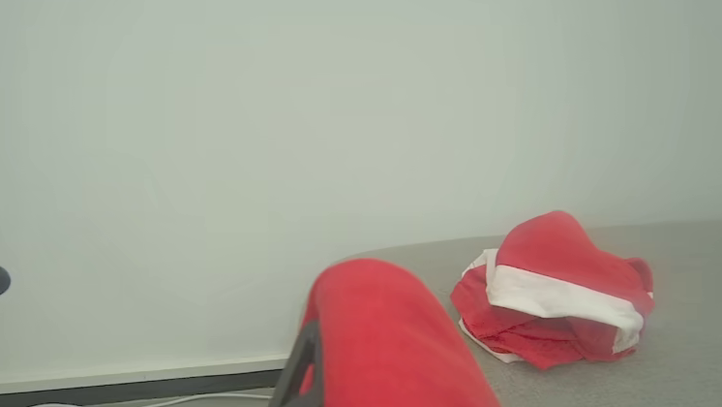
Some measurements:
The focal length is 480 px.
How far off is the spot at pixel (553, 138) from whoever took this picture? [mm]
Approx. 779 mm.
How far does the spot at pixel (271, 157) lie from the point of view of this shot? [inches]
Approx. 29.2 in.
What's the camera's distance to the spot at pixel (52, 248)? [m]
Approx. 0.736 m.
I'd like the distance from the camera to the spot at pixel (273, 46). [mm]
Approx. 694 mm.
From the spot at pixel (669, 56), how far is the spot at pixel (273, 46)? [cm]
Approx. 56.9 cm.
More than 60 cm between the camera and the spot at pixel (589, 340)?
No.
